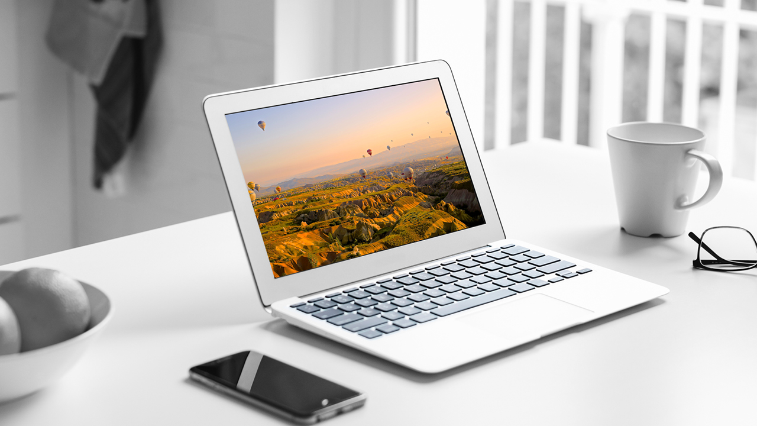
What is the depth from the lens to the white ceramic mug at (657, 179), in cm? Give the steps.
Edge pixels: (612, 179), (722, 179)
Physical size across the line of sight ≈ 10.7 cm
Apparent size = 722 - 612 = 110 px
Focal length ≈ 1650 px
Distance = focal length × physical size / apparent size = 1650 × 10.7 / 110 = 160.5 cm
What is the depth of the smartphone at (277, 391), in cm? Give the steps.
Edge pixels: (189, 369), (365, 399)
Physical size across the line of sight ≈ 14.2 cm
Apparent size = √((365 - 189)² + (399 - 369)²) = 179 px
Distance = focal length × physical size / apparent size = 1650 × 14.2 / 179 = 130.9 cm
